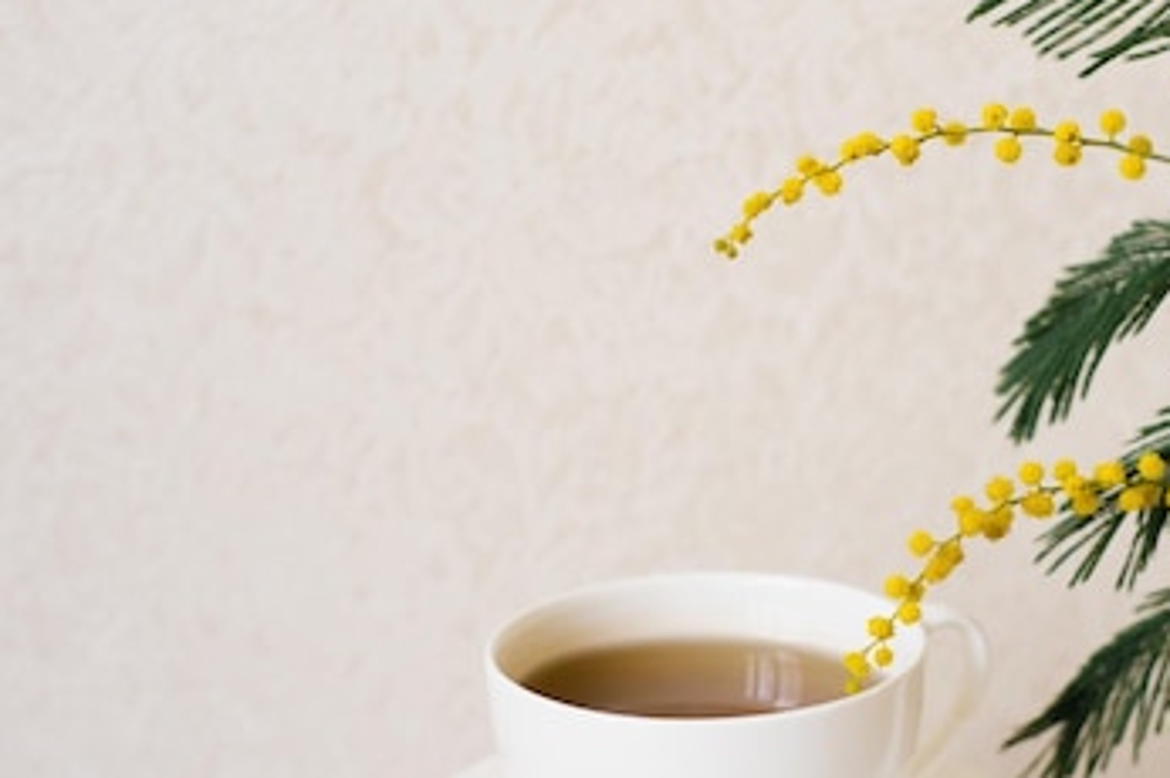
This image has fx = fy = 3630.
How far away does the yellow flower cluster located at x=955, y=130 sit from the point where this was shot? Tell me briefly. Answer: 845 millimeters, roughly.
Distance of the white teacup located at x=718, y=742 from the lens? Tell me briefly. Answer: The camera is 847 millimeters from the white teacup located at x=718, y=742.
